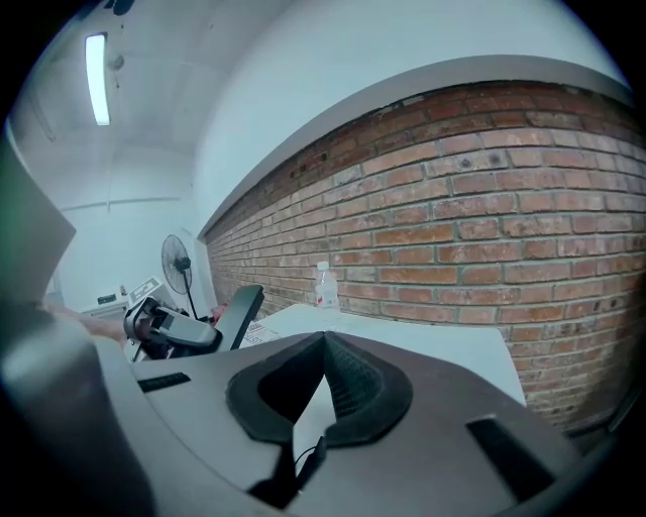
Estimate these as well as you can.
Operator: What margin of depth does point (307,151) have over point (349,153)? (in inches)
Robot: 4.5
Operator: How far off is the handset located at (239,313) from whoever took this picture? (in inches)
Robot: 7.7
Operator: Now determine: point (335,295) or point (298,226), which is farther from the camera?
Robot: point (298,226)
